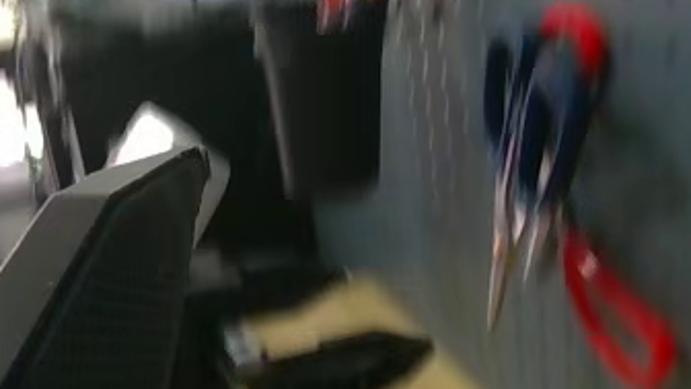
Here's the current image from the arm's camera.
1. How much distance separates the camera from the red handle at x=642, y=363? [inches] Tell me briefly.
From the lens, the red handle at x=642, y=363 is about 14.2 in away.
